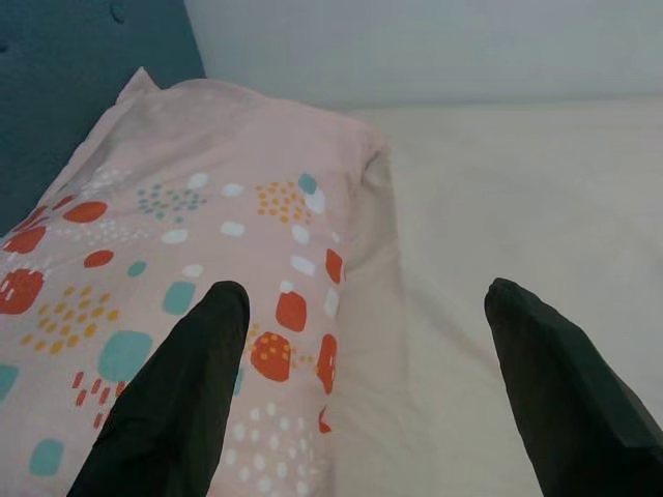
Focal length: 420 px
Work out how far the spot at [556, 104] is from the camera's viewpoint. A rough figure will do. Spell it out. thirty-one inches
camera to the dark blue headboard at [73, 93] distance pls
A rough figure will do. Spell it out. twenty-one inches
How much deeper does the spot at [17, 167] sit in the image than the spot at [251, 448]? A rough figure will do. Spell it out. eight inches
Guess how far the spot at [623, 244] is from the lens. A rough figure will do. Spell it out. eighteen inches
